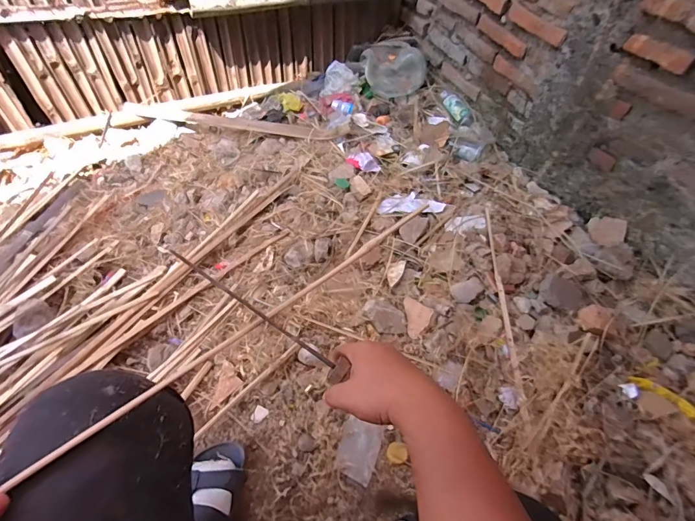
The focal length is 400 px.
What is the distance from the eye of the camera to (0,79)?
3.612 ft

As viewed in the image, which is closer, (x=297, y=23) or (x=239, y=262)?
(x=239, y=262)

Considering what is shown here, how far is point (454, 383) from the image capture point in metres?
0.802

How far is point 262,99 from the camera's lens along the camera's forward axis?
142.9 centimetres

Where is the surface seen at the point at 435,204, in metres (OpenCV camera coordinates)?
(0.252, -0.159, 1.133)

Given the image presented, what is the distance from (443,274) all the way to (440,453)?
2.278 ft

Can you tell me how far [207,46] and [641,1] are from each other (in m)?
1.179

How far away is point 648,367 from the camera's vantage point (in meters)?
0.879

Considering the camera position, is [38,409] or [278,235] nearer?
[38,409]

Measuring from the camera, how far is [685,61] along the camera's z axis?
2.769ft

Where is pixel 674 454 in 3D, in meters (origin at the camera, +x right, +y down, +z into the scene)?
(0.601, 0.357, 0.732)

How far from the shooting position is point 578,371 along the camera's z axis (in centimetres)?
79.7

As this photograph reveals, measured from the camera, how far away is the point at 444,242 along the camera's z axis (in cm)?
106.7

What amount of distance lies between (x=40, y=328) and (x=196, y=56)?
93.0 cm

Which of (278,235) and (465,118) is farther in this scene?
(465,118)

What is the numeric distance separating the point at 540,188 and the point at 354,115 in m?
0.648

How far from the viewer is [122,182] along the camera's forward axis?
3.850 feet

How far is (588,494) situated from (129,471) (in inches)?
28.76

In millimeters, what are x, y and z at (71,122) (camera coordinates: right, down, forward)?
(-852, -428, 1231)

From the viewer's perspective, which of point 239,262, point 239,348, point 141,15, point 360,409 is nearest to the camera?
point 360,409

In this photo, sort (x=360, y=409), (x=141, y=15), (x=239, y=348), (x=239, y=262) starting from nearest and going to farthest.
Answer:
(x=360, y=409) → (x=239, y=348) → (x=239, y=262) → (x=141, y=15)

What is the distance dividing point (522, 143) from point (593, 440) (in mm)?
862

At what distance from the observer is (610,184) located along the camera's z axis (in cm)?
106.2
